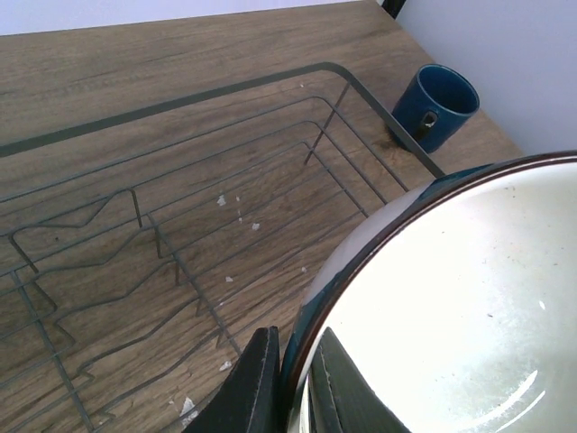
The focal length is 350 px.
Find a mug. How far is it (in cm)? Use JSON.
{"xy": [439, 108], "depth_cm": 41.9}
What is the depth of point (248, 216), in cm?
36.7
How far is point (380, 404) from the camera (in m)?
0.06
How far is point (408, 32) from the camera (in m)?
0.72
